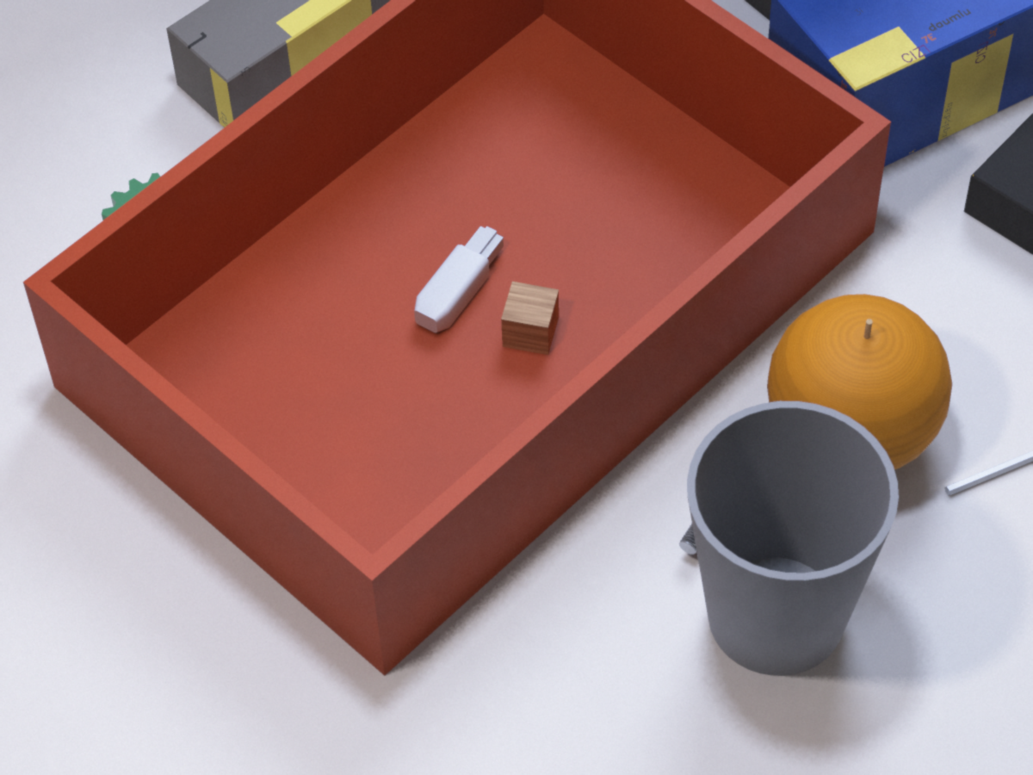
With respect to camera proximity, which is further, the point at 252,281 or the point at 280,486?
the point at 252,281

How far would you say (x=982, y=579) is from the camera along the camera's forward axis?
3.416 ft

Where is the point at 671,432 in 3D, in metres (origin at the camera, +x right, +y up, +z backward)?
(0.064, -0.019, -1.083)

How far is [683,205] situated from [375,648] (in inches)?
10.29

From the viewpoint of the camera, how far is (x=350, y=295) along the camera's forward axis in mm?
1122

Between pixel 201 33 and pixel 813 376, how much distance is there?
328 mm

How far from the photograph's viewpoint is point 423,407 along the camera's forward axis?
108.9 cm

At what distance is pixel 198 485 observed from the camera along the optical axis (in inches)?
40.99

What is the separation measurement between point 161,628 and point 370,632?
0.304 feet

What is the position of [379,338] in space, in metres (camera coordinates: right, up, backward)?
(-0.058, 0.021, -1.109)

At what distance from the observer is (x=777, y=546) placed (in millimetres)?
1038

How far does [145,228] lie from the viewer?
1069mm

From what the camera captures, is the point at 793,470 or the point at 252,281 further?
the point at 252,281

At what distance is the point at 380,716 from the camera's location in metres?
1.012

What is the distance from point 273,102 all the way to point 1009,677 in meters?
0.382

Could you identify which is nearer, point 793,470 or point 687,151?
point 793,470

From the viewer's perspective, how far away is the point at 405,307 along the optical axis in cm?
111.8
